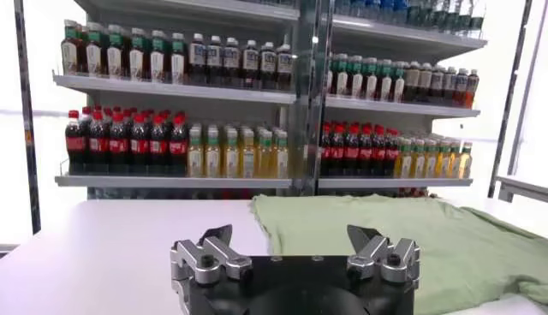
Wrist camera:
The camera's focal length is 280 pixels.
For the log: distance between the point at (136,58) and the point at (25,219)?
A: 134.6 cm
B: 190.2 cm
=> A
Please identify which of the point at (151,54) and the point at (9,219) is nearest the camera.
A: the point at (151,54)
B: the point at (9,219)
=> A
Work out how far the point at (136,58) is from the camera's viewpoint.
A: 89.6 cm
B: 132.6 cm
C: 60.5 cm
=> A
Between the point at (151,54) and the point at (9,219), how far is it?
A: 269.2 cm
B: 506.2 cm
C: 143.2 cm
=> C
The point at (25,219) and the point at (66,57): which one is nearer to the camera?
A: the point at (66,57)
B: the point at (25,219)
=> A
